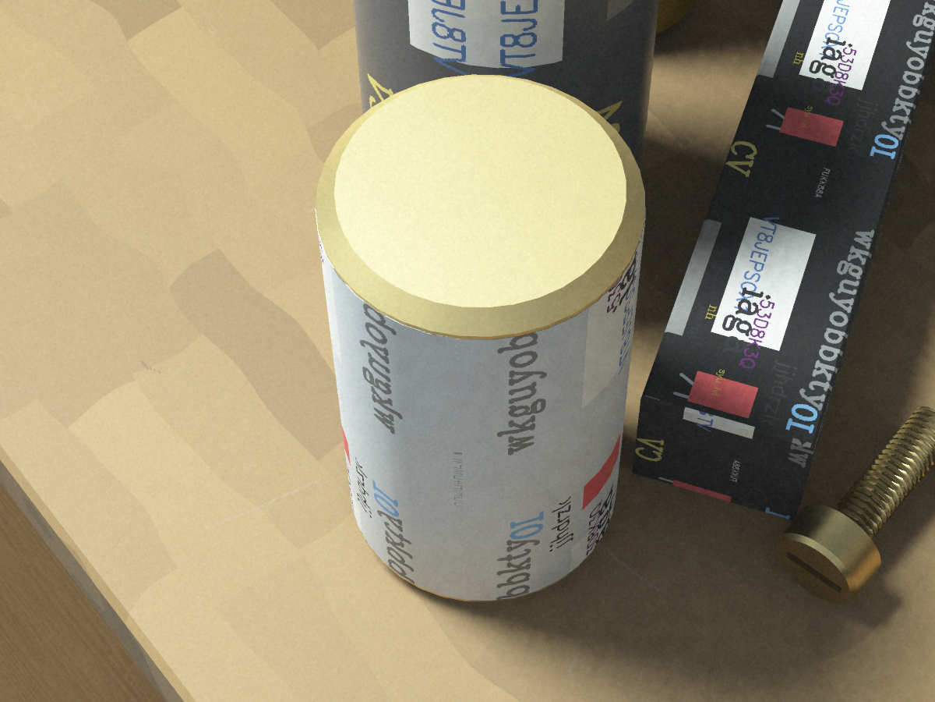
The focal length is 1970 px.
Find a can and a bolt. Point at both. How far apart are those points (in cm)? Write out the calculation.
Can: pixel (481, 328), depth ≈ 37.6 cm
Bolt: pixel (848, 530), depth ≈ 46.0 cm
Gap across the image ≈ 9.8 cm
Depth gap = 46.0 - 37.6 = 8.4 cm
Straight-line distance = √(gap across the image² + depth gap²) = √(9.8² + 8.4²) = 12.9 cm
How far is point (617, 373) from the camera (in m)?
0.42
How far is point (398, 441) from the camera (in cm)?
41.8
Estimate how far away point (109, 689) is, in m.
1.42
